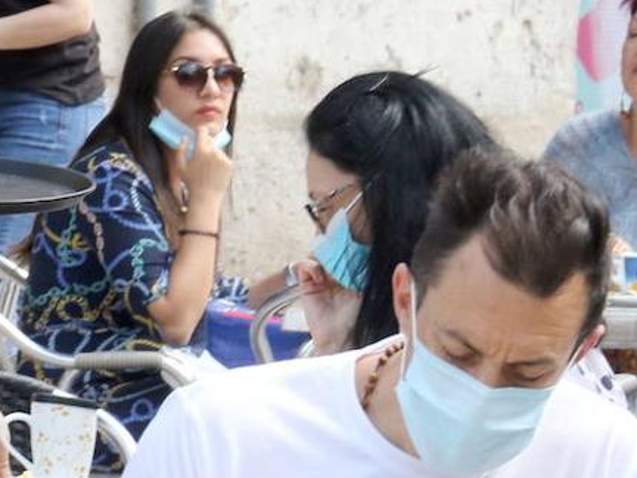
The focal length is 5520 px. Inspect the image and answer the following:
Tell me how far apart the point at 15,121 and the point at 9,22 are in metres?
0.39

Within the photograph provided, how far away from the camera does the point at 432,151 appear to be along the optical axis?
733 cm

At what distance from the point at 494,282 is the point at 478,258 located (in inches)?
1.2

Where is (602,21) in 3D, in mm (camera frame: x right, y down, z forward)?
(931, -714, 18159)

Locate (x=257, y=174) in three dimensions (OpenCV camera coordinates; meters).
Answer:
(-0.18, -0.19, 16.02)

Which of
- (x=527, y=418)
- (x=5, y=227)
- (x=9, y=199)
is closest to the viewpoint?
(x=527, y=418)

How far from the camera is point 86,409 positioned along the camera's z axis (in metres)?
8.14

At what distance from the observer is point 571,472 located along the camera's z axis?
5.74 meters

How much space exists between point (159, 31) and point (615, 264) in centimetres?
149

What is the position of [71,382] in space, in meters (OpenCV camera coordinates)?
(-0.47, 0.28, 10.60)

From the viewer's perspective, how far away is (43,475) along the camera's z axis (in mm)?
8097

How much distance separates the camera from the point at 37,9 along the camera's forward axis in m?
14.1

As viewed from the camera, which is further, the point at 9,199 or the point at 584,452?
the point at 9,199

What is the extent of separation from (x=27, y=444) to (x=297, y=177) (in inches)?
282

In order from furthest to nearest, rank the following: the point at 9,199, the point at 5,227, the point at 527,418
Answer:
1. the point at 5,227
2. the point at 9,199
3. the point at 527,418

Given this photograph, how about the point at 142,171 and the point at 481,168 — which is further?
the point at 142,171

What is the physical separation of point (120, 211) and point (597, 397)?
469cm

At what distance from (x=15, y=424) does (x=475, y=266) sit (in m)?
3.38

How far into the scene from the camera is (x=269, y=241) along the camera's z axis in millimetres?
16036

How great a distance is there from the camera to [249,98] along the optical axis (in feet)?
52.2

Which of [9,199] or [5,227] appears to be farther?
[5,227]

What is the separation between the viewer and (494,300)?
5.64 m

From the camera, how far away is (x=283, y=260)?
16.1 metres
